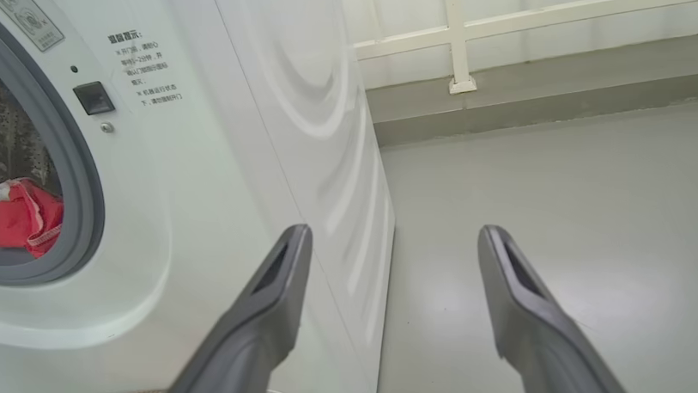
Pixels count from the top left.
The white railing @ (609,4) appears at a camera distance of one hundred three centimetres.
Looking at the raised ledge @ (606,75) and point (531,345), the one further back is the raised ledge @ (606,75).
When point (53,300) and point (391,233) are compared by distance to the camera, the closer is point (53,300).
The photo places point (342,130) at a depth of fifty-seven centimetres.
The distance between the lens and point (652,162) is eighty-two centimetres.
